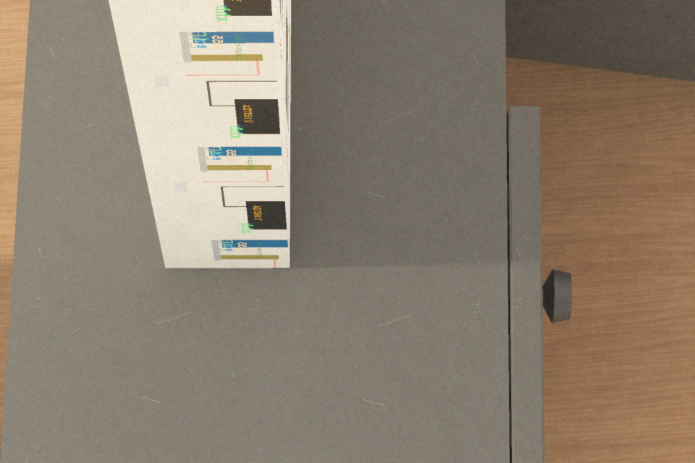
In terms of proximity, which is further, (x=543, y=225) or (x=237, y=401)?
(x=543, y=225)

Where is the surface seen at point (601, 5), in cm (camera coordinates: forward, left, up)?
(140.7, -14.6, 13.0)

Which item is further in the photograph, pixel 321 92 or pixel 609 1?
pixel 609 1

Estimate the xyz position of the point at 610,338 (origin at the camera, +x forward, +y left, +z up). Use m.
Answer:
(1.432, -0.154, -0.062)

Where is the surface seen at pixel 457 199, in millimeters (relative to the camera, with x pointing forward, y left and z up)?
(1080, -48, 14)

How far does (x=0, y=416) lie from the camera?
141.6 cm

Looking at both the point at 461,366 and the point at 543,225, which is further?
the point at 543,225

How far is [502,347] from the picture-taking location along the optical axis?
1.056 meters

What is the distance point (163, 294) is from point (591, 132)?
479mm

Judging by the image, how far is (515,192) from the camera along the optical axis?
1081 mm

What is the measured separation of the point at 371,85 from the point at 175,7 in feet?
0.939

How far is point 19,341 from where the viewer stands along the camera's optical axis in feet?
3.469

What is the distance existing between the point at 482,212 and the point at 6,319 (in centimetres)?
44.7

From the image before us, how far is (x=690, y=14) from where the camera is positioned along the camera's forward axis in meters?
1.401

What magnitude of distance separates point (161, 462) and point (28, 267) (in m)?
0.106

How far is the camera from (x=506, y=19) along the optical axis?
1.442m

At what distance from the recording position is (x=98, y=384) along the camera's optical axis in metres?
1.051

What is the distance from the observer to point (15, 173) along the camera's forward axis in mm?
1468

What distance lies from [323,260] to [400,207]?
4.2 centimetres

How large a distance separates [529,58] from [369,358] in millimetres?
473

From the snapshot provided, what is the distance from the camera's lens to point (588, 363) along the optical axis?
1.427 meters
